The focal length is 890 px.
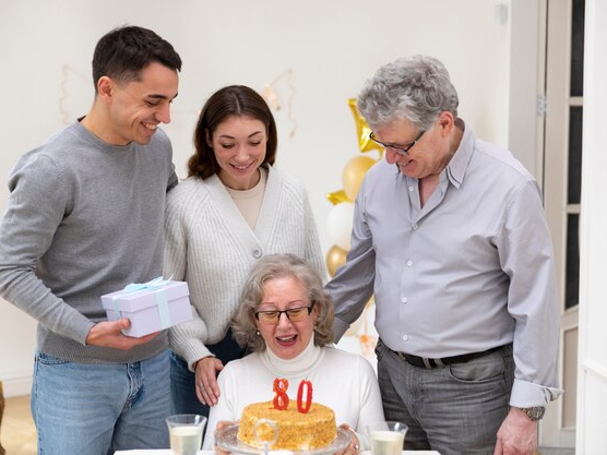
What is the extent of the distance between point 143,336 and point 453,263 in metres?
0.75

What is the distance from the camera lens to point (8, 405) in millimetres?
5386

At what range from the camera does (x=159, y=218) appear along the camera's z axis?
2.28 m

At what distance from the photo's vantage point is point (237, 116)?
231cm

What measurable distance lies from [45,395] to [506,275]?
1158 millimetres

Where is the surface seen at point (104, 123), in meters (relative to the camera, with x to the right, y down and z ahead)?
(-0.48, -0.25, 2.15)

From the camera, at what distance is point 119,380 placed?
2200 millimetres

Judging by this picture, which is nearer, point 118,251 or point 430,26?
point 118,251

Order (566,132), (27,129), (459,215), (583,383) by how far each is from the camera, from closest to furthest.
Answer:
(459,215) < (583,383) < (566,132) < (27,129)

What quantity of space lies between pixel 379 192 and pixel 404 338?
0.39 metres

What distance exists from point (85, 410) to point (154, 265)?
0.40 metres

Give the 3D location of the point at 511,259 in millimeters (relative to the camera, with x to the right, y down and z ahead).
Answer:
(473, 72, 2013)

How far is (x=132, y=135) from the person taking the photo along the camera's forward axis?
214 centimetres

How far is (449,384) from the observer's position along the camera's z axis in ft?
6.99

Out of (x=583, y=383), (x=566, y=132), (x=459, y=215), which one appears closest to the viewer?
(x=459, y=215)

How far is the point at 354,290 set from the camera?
2.46 m

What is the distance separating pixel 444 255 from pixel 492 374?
31cm

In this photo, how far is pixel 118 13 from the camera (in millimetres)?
5571

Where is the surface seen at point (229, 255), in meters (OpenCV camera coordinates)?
(-0.20, 0.08, 2.37)

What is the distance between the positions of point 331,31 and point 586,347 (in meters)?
3.72

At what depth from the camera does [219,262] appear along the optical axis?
7.76 feet

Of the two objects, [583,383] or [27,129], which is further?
[27,129]

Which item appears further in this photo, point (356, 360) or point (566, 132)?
point (566, 132)
